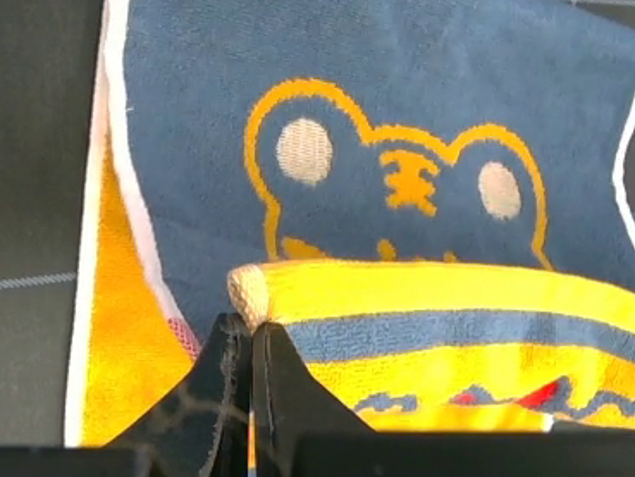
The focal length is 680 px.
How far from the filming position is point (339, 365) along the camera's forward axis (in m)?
0.171

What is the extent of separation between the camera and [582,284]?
229mm

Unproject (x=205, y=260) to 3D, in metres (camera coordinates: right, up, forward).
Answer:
(-0.040, -0.008, 0.238)

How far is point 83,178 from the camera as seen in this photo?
23.8cm

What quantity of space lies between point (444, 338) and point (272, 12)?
0.453 ft

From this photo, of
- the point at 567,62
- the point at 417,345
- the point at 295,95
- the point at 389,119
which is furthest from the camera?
the point at 567,62

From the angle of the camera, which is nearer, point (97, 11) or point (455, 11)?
point (97, 11)

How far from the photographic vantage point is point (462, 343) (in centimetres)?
20.3

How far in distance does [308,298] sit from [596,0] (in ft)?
0.849

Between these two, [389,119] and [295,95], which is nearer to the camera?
[295,95]

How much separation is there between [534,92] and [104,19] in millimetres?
196

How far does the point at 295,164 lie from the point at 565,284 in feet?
0.356

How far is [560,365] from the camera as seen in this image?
23.4 centimetres

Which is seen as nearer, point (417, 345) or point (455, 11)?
point (417, 345)

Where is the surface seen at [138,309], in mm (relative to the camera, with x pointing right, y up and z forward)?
(-68, -27, 251)

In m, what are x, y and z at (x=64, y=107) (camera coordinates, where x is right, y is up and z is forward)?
(-0.089, 0.046, 0.232)

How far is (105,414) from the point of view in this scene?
0.820 feet

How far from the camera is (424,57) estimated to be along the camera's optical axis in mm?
289

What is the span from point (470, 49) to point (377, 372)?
0.573 feet

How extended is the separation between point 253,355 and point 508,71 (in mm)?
235

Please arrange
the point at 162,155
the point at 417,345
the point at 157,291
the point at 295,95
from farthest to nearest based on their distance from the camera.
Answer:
1. the point at 295,95
2. the point at 162,155
3. the point at 157,291
4. the point at 417,345

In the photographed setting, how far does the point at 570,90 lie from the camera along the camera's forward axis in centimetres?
33.0

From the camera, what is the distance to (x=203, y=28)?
24.4cm
